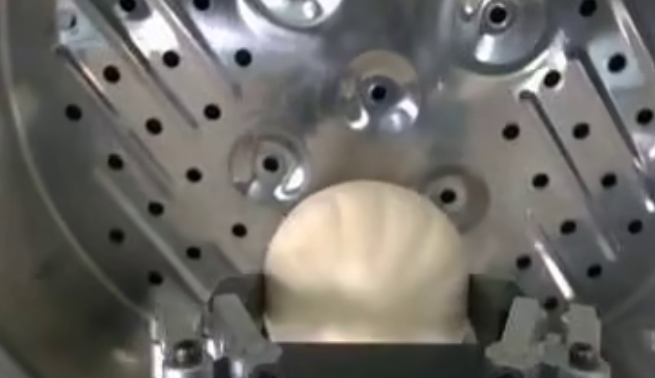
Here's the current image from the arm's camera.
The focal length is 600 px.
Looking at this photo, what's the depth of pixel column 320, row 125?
22.8cm
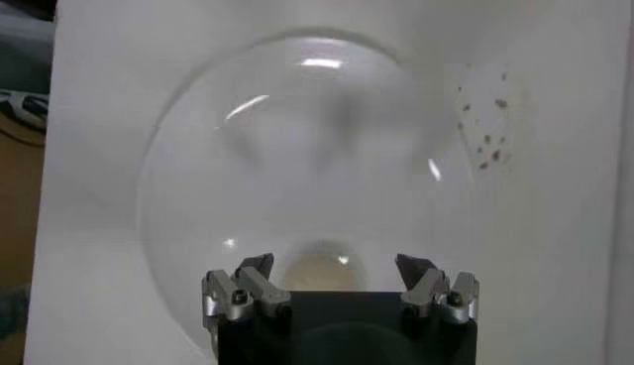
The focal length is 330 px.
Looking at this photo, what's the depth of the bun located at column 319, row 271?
32.5cm
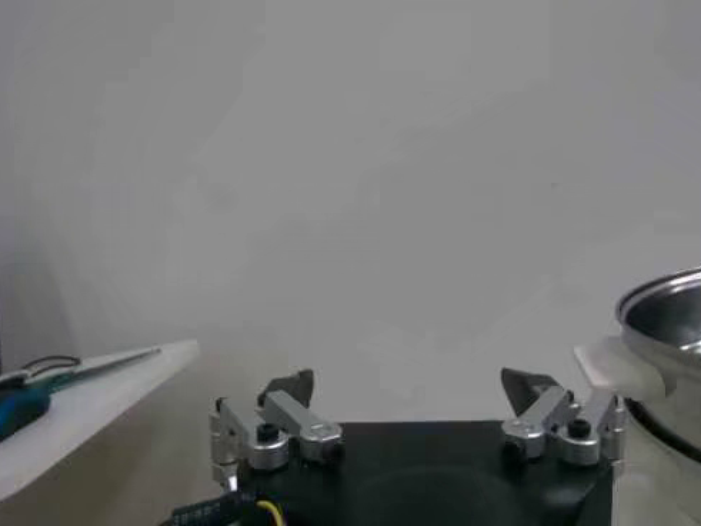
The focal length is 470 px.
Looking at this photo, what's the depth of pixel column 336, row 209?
65.8cm
